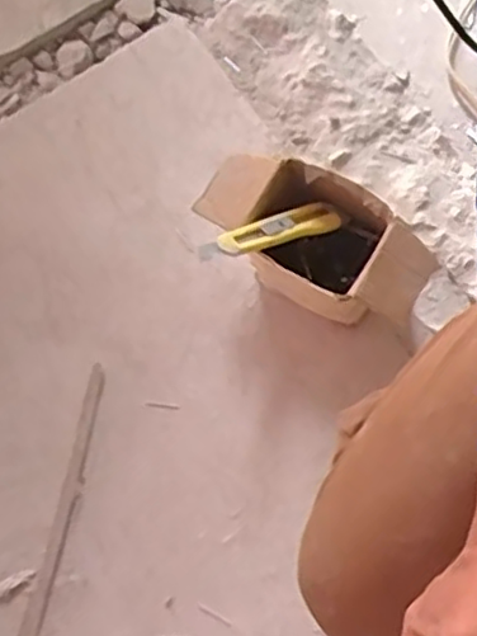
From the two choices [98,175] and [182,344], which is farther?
[98,175]

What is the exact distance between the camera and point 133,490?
0.81m

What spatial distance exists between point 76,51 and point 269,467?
589 millimetres

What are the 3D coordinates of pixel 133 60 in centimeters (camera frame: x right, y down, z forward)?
(-12.7, -32.0, 101.1)

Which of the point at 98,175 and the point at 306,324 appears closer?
the point at 306,324

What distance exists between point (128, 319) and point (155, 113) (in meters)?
0.27

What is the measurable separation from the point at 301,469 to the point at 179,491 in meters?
0.12

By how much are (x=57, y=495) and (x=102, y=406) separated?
0.09 meters

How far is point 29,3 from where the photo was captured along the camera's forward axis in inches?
41.84

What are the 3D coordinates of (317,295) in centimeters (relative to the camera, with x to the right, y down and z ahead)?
(7.7, -2.2, 76.7)

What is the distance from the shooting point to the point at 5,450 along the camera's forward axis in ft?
2.73

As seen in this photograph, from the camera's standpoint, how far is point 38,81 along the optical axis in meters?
1.03

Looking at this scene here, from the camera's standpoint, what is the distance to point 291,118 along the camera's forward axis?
913 mm

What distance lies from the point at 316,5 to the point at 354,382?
1.529 ft

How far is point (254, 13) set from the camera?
0.95 metres

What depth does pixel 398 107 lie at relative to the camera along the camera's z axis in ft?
2.96

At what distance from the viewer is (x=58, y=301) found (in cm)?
89.7

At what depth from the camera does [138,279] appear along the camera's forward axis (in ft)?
2.92

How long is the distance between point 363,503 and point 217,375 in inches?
10.80

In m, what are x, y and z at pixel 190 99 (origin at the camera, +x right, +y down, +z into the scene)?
(-0.055, -0.262, 0.971)

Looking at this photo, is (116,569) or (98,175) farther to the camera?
(98,175)
